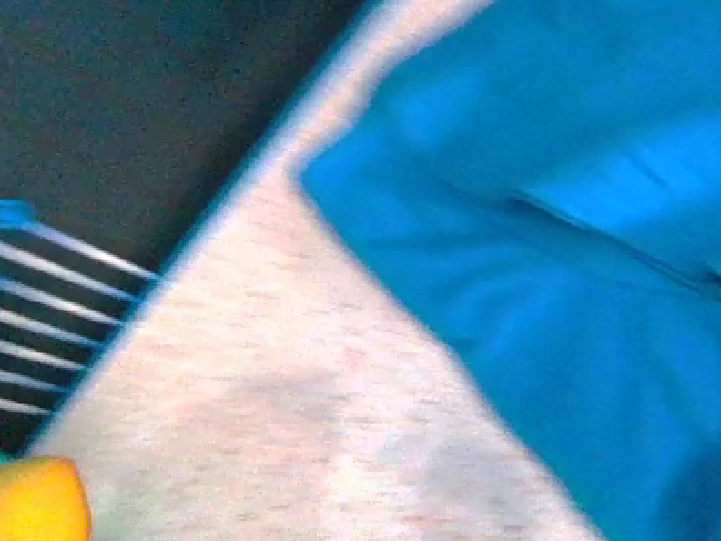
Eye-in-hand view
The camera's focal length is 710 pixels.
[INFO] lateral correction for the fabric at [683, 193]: right 86 millimeters
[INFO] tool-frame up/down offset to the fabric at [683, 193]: down 25 millimeters
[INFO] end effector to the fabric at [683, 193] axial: 164 millimeters
